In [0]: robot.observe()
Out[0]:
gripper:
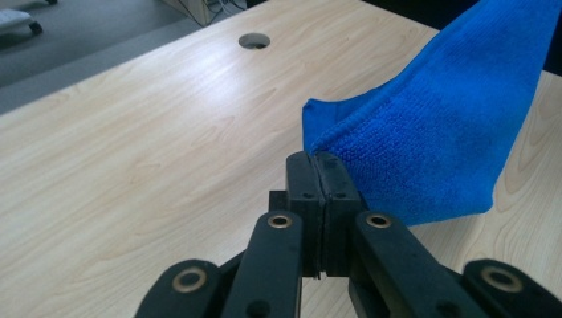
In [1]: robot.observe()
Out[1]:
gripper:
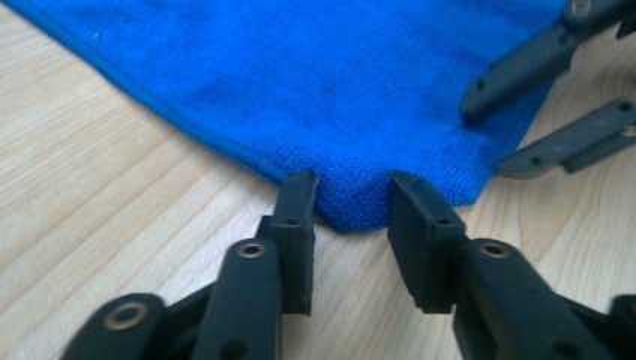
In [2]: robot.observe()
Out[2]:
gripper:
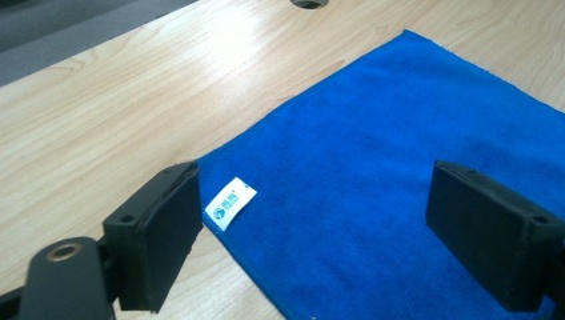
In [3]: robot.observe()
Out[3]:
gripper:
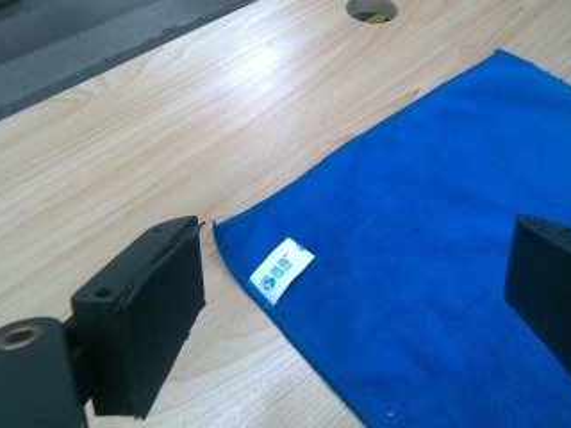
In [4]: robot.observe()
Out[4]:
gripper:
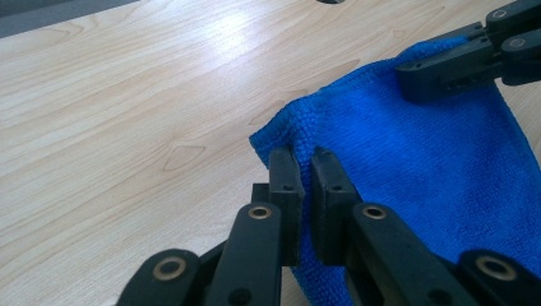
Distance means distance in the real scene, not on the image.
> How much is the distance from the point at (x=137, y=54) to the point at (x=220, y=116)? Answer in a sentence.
The real-world distance between the point at (x=137, y=54) and the point at (x=220, y=116) is approximately 9.9 cm.
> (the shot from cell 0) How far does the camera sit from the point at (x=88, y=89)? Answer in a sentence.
Along the camera's viewing axis, the point at (x=88, y=89) is 35.8 cm out.
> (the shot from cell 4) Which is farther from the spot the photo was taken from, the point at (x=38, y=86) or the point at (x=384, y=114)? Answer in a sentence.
Of the point at (x=38, y=86) and the point at (x=384, y=114), the more remote from the camera is the point at (x=38, y=86).
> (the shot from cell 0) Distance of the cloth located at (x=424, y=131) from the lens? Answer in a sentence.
The image puts the cloth located at (x=424, y=131) at a depth of 11.7 cm.
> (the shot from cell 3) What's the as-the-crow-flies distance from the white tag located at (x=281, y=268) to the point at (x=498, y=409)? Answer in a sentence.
The actual distance between the white tag located at (x=281, y=268) and the point at (x=498, y=409) is close to 12.7 cm.
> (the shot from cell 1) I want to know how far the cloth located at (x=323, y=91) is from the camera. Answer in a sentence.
Seen from the camera, the cloth located at (x=323, y=91) lies at a depth of 13.8 cm.
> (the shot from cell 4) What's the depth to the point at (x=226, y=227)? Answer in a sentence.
From where the picture was taken, the point at (x=226, y=227) is about 16.5 cm away.
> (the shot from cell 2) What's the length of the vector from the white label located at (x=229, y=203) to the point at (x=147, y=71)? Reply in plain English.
Straight-line distance, the white label located at (x=229, y=203) to the point at (x=147, y=71): 16.4 cm.
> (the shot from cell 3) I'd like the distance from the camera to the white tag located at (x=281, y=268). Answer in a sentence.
The image puts the white tag located at (x=281, y=268) at a depth of 21.8 cm.
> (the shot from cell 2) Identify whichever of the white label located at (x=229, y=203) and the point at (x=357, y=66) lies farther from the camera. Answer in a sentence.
Of the white label located at (x=229, y=203) and the point at (x=357, y=66), the one sitting further away is the point at (x=357, y=66).
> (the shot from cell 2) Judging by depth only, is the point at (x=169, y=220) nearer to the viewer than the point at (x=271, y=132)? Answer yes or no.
Yes
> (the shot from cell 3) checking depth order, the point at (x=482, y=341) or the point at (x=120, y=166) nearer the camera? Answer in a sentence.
The point at (x=482, y=341) and the point at (x=120, y=166) differ in depth, and the closer of them is the point at (x=482, y=341).
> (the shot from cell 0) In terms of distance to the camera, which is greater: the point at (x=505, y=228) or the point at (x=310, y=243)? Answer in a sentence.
Between the point at (x=505, y=228) and the point at (x=310, y=243), the greater distance from the camera belongs to the point at (x=505, y=228).
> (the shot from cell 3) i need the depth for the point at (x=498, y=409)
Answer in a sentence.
The camera is separated from the point at (x=498, y=409) by 17.3 cm.
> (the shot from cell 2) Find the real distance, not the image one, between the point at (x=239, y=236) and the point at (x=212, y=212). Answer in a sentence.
A string stretched from the point at (x=239, y=236) to the point at (x=212, y=212) would measure 2.6 cm.
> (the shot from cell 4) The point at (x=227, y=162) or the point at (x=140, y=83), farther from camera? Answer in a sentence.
Between the point at (x=227, y=162) and the point at (x=140, y=83), the one lying at greater depth is the point at (x=140, y=83).
